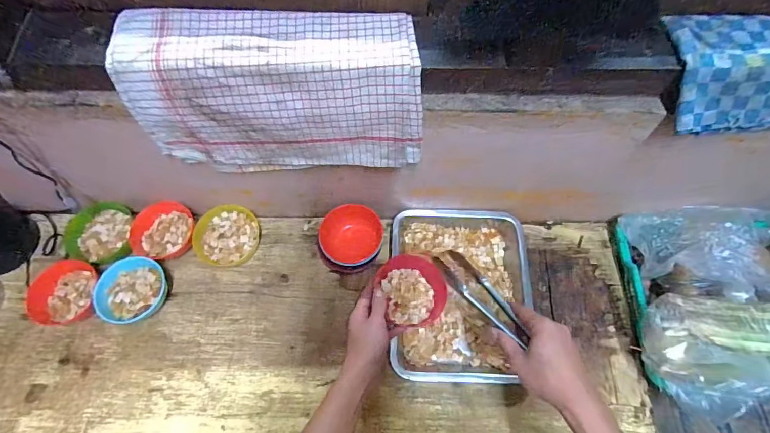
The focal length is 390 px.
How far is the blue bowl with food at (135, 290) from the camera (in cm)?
69.3
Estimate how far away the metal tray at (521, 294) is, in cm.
70.9
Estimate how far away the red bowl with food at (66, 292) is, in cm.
68.7
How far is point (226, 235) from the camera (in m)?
0.715
